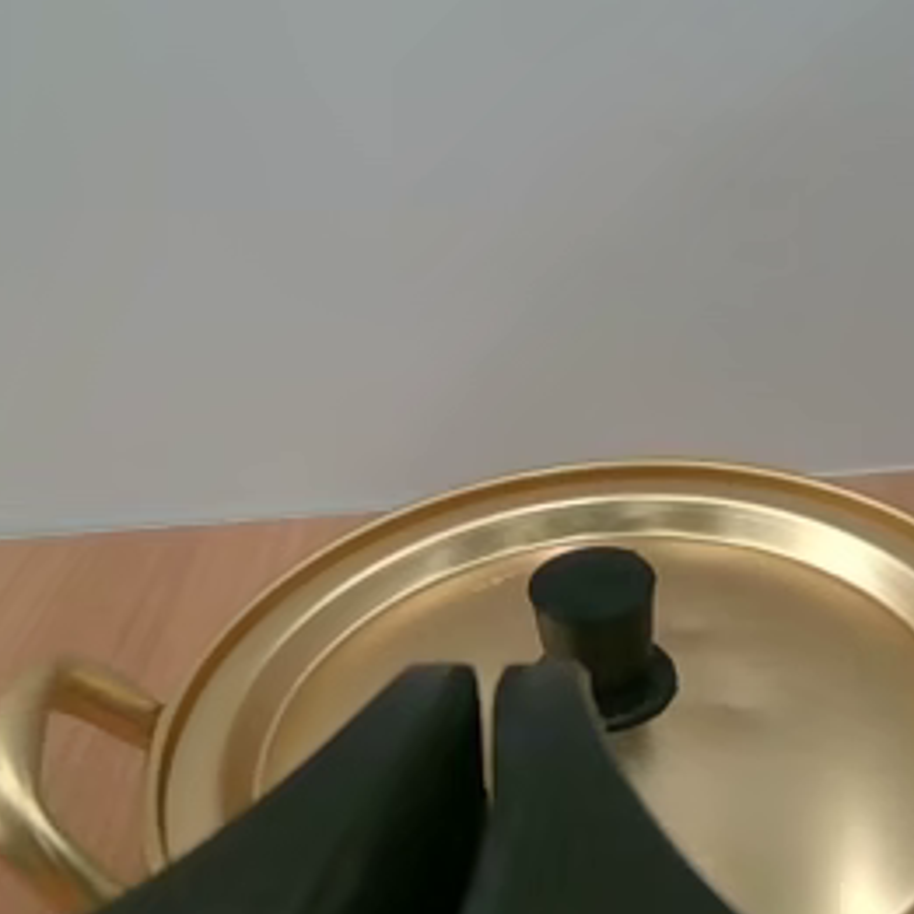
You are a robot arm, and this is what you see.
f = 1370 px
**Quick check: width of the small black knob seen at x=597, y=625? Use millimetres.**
Maybe 20mm.

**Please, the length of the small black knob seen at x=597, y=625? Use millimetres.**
It's about 34mm long.

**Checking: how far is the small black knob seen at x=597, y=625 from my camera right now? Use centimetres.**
Approximately 24.0cm.

